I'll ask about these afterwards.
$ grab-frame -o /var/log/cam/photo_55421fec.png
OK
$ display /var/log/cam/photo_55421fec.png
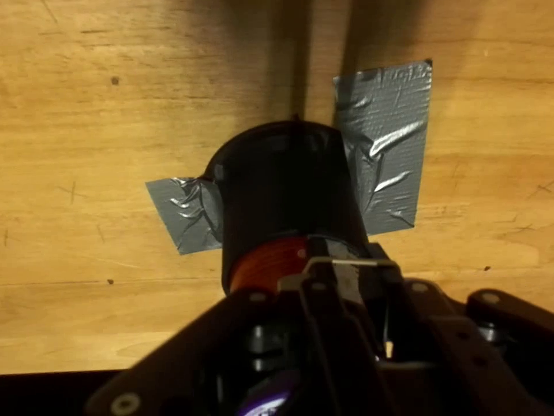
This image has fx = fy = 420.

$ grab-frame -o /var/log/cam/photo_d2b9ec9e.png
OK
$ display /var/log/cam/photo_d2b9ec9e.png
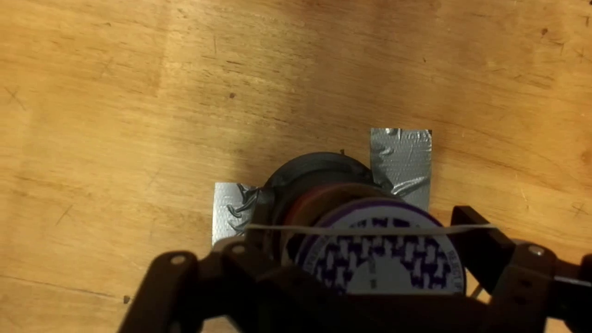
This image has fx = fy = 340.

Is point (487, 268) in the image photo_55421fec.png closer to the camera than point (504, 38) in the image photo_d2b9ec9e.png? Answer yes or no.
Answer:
no
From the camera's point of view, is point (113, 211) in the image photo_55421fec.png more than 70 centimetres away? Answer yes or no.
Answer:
no
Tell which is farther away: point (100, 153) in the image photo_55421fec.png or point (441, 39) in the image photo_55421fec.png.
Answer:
point (100, 153) in the image photo_55421fec.png
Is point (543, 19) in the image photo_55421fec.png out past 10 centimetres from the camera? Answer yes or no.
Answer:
yes
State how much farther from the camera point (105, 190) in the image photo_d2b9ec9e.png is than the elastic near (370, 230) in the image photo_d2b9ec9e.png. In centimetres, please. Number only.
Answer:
11.9
